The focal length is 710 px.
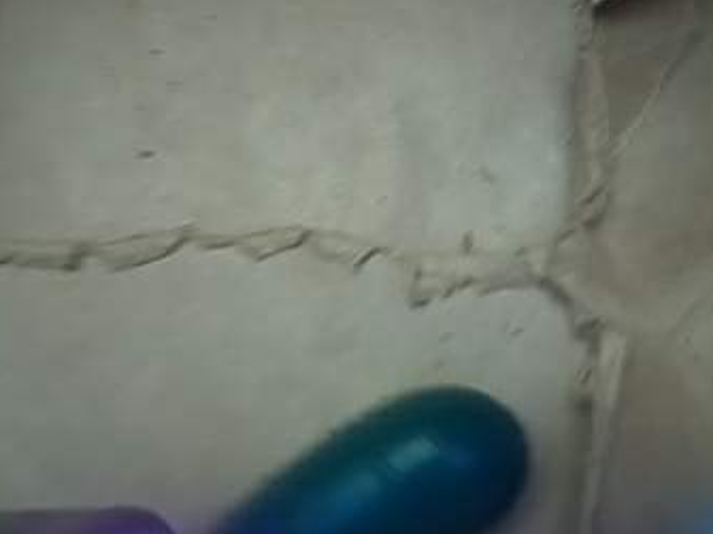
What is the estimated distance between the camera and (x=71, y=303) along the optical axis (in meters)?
0.110

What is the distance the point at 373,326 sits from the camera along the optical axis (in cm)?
10.7

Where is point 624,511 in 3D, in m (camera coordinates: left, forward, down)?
(-0.040, 0.100, 0.036)

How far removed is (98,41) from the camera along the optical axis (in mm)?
114

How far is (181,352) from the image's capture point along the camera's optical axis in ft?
0.357

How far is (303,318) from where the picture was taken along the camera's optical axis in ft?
0.354

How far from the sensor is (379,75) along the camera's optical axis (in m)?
0.110

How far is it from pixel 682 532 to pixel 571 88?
0.070 metres

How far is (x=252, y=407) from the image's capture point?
107mm

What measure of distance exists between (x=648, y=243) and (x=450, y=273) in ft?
0.097

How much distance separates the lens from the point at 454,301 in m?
0.106

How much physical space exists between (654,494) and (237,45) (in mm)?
94

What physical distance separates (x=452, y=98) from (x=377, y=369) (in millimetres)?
43

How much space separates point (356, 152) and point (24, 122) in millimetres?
52

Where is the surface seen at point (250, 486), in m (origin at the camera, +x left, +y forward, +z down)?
(0.016, 0.106, 0.033)

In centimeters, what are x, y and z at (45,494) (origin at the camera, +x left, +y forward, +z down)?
(4.8, 10.8, 3.5)

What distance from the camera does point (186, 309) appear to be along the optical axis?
109 millimetres

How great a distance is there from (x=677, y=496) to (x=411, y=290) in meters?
0.051
